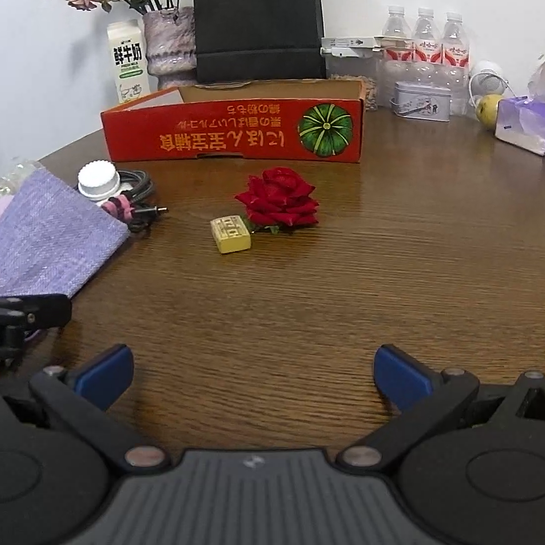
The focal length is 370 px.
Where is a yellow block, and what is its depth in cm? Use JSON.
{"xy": [230, 233], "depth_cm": 24.6}
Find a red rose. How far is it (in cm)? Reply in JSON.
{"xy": [277, 199], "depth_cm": 25.3}
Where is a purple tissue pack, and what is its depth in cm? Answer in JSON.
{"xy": [531, 125], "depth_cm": 42.8}
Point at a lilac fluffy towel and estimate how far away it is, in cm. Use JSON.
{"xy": [50, 240], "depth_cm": 23.1}
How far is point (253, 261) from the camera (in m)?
0.24
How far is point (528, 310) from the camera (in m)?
0.17
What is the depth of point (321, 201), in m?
0.31
